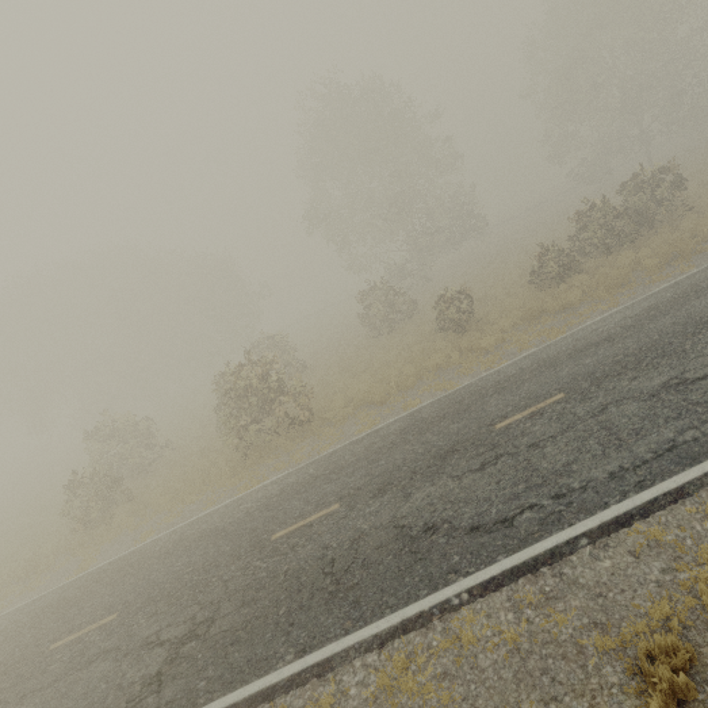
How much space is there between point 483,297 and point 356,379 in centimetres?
797

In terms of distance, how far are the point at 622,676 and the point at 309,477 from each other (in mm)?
8996

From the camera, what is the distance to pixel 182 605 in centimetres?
979

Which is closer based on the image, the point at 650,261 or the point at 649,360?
the point at 649,360

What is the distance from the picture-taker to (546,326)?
15.2 metres

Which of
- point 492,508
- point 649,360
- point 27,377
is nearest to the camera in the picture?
point 492,508

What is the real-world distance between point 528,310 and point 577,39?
32259 millimetres

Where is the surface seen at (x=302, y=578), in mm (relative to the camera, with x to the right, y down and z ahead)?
(-968, 4297, 8620)

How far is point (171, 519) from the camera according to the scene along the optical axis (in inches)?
618

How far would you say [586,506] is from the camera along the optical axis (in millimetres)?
6819

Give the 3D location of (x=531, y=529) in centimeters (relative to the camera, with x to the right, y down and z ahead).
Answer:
(284, 280, 696)

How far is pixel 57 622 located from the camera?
12.0 meters

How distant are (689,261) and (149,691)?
733 inches

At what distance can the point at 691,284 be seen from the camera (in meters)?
12.0

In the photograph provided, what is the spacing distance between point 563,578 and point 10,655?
44.0 ft

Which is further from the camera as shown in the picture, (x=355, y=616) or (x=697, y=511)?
(x=355, y=616)

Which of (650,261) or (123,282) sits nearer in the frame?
(650,261)

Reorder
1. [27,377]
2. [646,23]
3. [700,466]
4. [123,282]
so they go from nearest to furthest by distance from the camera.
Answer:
[700,466]
[646,23]
[27,377]
[123,282]

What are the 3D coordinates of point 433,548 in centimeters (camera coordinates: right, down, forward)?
(140, 335, 762)

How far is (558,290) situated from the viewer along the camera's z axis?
1731 centimetres
